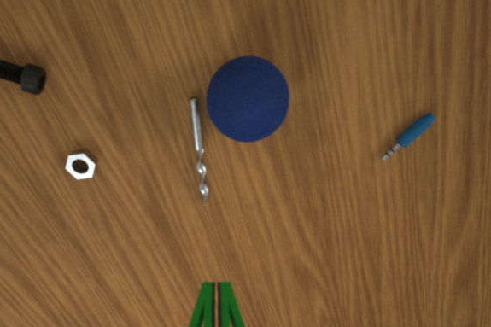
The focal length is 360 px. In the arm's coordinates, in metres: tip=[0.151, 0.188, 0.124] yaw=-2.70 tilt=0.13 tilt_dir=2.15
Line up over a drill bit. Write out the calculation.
Drill bit: at (198, 143)
Going straight down, the gripper lands at: (211, 145)
Offset right in the image ≈ -0.008 m
Offset up in the image ≈ 0.004 m
Image right, in the arm's axes = (cos(yaw), sin(yaw)) = (cos(-2.70), sin(-2.70)) = (-0.904, -0.427)
Image up, in the arm's axes = (-sin(yaw), cos(yaw)) = (0.427, -0.904)
Move = offset right × image right + offset up × image up = -0.008 × (-0.904, -0.427) + 0.004 × (0.427, -0.904) = (0.009, 0.000) m
New position = tip + move = (0.151, 0.188) + (0.009, 0.000) = (0.160, 0.188) m
Length of the move = √(0.009² + 0.000²) = 0.009 m
Already lined up (within 0.02 m)? 0.009 < 0.02, so yes
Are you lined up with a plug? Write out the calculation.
Plug: at (411, 134)
Going straight down, the gripper lands at: (211, 145)
Offset right in the image ≈ 0.121 m
Offset up in the image ≈ 0.009 m
Image right, in the arm's axes = (cos(yaw), sin(yaw)) = (cos(-2.70), sin(-2.70)) = (-0.904, -0.427)
Image up, in the arm's axes = (-sin(yaw), cos(yaw)) = (0.427, -0.904)
Move = offset right × image right + offset up × image up = 0.121 × (-0.904, -0.427) + 0.009 × (0.427, -0.904) = (-0.106, -0.060) m
New position = tip + move = (0.151, 0.188) + (-0.106, -0.060) = (0.045, 0.128) m
Length of the move = √((-0.106)² + (-0.060)²) = 0.122 m
Lined up (within 0.02 m)? 0.122 ≥ 0.02, so no
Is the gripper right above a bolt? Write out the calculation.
Bolt: at (2, 69)
Going straight down, the gripper lands at: (211, 145)
Offset right in the image ≈ -0.109 m
Offset up in the image ≈ 0.049 m
Image right, in the arm's axes = (cos(yaw), sin(yaw)) = (cos(-2.70), sin(-2.70)) = (-0.904, -0.427)
Image up, in the arm's axes = (-sin(yaw), cos(yaw)) = (0.427, -0.904)
Move = offset right × image right + offset up × image up = -0.109 × (-0.904, -0.427) + 0.049 × (0.427, -0.904) = (0.119, 0.002) m
New position = tip + move = (0.151, 0.188) + (0.119, 0.002) = (0.270, 0.190) m
Length of the move = √(0.119² + 0.002²) = 0.119 m
Lined up (within 0.02 m)? 0.119 ≥ 0.02, so no
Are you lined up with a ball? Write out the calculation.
Ball: at (248, 99)
Going straight down, the gripper lands at: (211, 145)
Offset right in the image ≈ 0.017 m
Offset up in the image ≈ 0.042 m
Image right, in the arm's axes = (cos(yaw), sin(yaw)) = (cos(-2.70), sin(-2.70)) = (-0.904, -0.427)
Image up, in the arm's axes = (-sin(yaw), cos(yaw)) = (0.427, -0.904)
Move = offset right × image right + offset up × image up = 0.017 × (-0.904, -0.427) + 0.042 × (0.427, -0.904) = (0.003, -0.045) m
New position = tip + move = (0.151, 0.188) + (0.003, -0.045) = (0.154, 0.143) m
Length of the move = √(0.003² + (-0.045)²) = 0.045 m
Lined up (within 0.02 m)? 0.045 ≥ 0.02, so no
